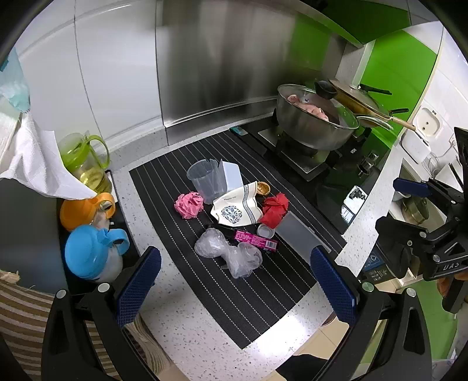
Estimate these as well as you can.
<question>Which horizontal direction in the frame leads the pink paper ball to the red paper wad?</question>
<answer>Right.</answer>
<question>At a 10cm opening, is the red paper wad narrow enough for the gripper fingers?</question>
<answer>Yes.</answer>
<question>With respect to the pink paper ball seen at (189,204), what is the relative position of the nut shell seen at (262,188) along the camera's left/right, up/down and forward/back axes? Give it in cm.</question>
<answer>Right by 14.3cm, then up by 3.2cm, then forward by 6.7cm.</answer>
<question>Is the pink paper ball narrow enough for the robot's fingers, which open to 7.6cm?</question>
<answer>Yes.</answer>
<question>Hey, the place where the red paper wad seen at (274,209) is: how would the white printed pouch seen at (234,208) have to move to get there, in the camera's left/right, up/down and forward/back? Give it in cm.</question>
<answer>Right by 7.3cm, then down by 0.2cm, then back by 1.8cm.</answer>
